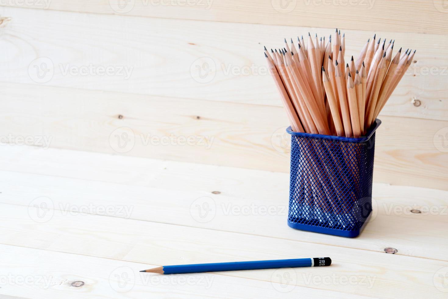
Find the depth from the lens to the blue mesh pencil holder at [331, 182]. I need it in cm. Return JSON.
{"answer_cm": 72.2}
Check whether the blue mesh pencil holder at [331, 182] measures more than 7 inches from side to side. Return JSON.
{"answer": false}
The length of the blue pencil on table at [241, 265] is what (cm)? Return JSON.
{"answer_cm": 18.2}
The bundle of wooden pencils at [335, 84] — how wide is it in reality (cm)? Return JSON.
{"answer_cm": 12.6}
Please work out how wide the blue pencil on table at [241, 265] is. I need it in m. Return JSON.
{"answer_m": 0.007}
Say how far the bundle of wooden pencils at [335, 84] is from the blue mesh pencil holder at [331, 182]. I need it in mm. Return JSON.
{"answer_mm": 104}
